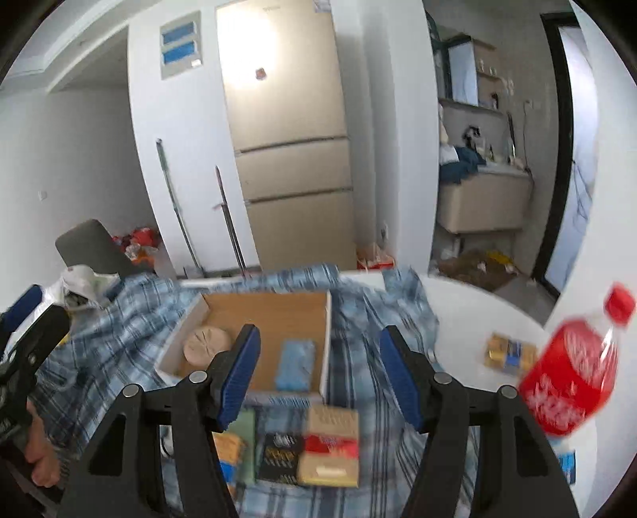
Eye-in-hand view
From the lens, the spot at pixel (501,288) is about 1.403 metres away.
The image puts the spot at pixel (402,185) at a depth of 1.170 metres.
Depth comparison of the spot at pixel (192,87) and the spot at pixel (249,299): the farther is the spot at pixel (192,87).
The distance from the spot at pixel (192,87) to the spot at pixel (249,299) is 1.600 metres.
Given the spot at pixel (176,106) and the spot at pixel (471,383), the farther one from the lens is the spot at pixel (176,106).
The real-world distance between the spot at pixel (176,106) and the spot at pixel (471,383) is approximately 1.940 metres.
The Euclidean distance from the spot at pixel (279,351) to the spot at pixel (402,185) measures 1.109 metres.
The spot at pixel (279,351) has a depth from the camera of 0.342 metres.
